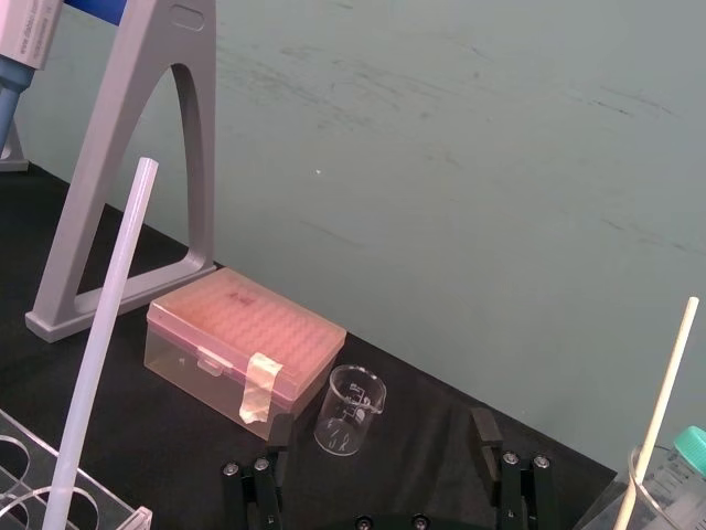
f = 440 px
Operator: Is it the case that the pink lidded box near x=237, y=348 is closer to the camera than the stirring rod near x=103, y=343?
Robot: Nope
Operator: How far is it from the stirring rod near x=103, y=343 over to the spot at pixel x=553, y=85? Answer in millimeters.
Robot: 574
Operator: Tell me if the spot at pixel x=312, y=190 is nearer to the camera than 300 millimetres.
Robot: Nope
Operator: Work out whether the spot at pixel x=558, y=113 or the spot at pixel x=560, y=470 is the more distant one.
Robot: spot at pixel x=558, y=113
